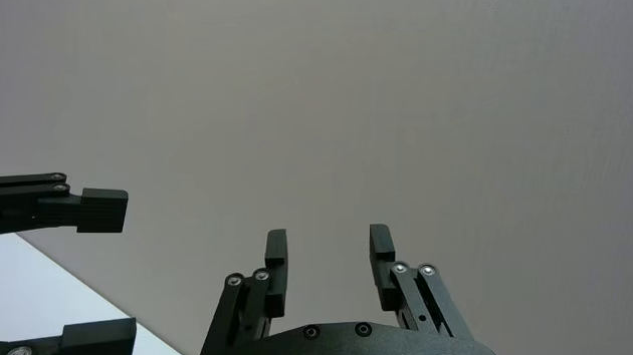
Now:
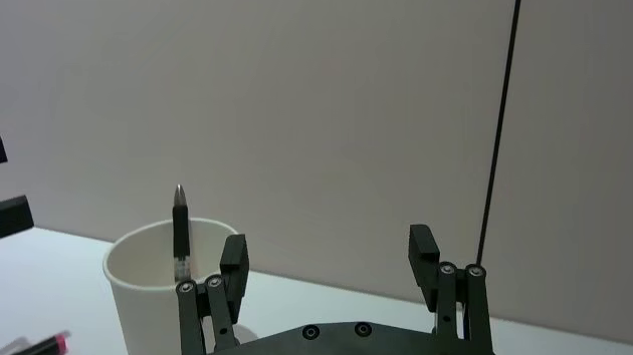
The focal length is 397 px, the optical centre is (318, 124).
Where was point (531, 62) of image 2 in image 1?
out of view
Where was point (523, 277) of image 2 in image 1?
out of view
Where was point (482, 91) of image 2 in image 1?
out of view
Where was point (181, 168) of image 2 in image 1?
[304, 288]
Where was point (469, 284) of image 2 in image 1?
on the gripper
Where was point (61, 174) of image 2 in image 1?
[157, 245]
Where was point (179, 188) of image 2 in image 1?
hidden
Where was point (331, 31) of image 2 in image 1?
[590, 161]
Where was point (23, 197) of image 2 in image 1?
[134, 317]
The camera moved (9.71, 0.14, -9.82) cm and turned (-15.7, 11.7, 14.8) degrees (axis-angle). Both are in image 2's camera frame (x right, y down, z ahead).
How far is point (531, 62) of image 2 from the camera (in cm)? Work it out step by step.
Match in image 1: out of view, so can't triangulate
Depth by eye ~ 32.4 cm
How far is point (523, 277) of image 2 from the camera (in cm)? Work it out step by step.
Match in image 1: out of view, so can't triangulate
Depth by eye ~ 36.8 cm
